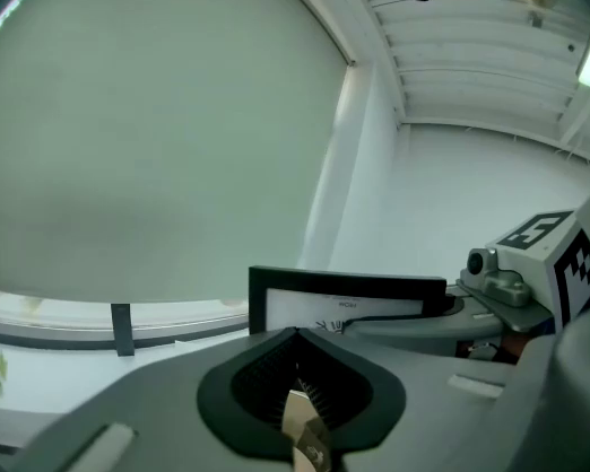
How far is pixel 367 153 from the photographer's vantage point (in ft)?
3.844

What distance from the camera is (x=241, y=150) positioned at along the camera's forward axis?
0.704m

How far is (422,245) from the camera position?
5.258 feet

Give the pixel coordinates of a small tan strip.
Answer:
(306, 444)

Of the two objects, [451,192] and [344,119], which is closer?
[344,119]

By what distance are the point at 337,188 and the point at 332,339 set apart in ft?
3.630

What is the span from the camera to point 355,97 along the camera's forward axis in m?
1.098

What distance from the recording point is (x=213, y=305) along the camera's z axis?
100.5 cm

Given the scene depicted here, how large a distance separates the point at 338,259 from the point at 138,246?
1.066 m

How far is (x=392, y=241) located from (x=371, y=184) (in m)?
0.821

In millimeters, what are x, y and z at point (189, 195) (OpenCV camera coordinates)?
(-401, -156, 585)

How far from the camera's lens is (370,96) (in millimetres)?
1068

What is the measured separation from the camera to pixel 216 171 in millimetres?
644

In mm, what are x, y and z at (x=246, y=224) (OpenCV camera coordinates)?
(-233, -59, 811)

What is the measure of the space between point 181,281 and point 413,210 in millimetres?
2160

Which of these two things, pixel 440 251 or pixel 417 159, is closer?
pixel 440 251

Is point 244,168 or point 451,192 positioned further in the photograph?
point 451,192

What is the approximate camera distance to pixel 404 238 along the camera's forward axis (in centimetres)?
172.0
